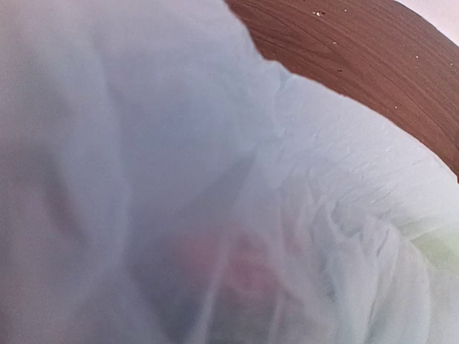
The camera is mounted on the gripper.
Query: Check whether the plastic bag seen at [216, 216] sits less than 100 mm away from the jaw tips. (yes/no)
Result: yes
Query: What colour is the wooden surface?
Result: Reddish brown
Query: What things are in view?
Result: A whitish translucent plastic bag with a blurry pink shape showing through it, and part of a wooden surface.
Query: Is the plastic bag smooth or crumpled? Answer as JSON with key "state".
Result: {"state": "crumpled"}
